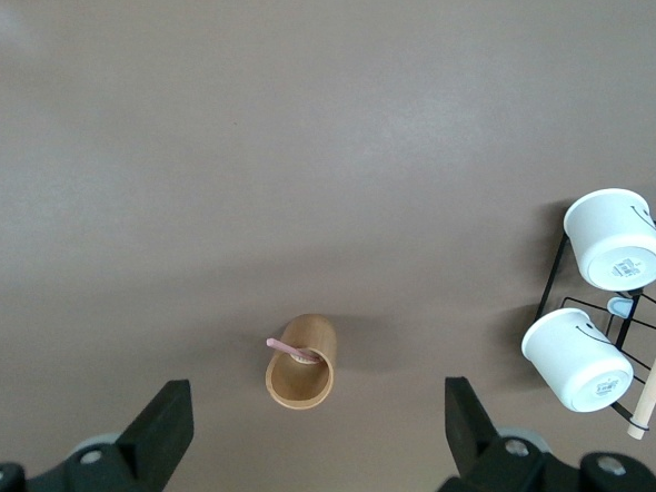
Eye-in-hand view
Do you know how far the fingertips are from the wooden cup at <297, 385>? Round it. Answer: about 42 cm
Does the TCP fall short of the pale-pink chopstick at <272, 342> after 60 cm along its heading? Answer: no
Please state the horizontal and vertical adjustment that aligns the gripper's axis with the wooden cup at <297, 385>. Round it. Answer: left: 5 cm and down: 19 cm
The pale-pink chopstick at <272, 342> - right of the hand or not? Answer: no
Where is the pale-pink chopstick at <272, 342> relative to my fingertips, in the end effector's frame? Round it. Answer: left: 7 cm, down: 11 cm and forward: 31 cm
